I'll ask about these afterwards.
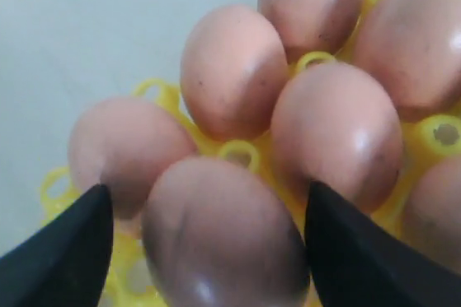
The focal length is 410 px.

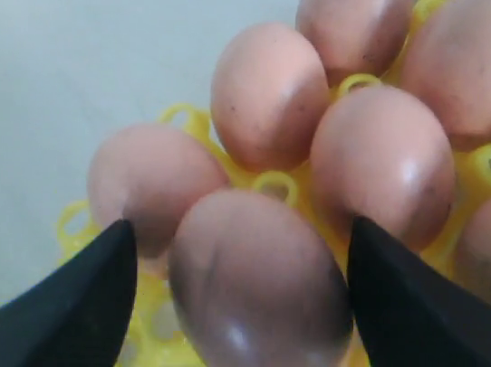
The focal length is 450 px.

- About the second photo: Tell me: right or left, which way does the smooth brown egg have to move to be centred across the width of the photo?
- left
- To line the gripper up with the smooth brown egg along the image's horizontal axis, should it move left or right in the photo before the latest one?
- right
